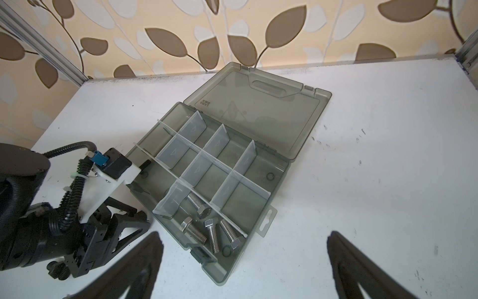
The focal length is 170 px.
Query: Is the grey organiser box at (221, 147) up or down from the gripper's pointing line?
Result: down
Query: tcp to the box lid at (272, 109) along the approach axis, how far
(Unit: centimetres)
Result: 33.0 centimetres
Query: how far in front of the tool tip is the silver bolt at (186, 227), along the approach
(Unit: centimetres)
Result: 13.4 centimetres
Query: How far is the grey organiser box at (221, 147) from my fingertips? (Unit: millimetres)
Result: 276 millimetres
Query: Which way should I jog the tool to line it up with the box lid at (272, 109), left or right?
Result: right
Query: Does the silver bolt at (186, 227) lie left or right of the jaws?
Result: left
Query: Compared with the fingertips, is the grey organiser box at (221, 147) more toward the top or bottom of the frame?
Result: top
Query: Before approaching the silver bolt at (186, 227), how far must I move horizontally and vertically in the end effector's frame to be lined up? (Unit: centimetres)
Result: left 9.6 centimetres, then down 15.8 centimetres
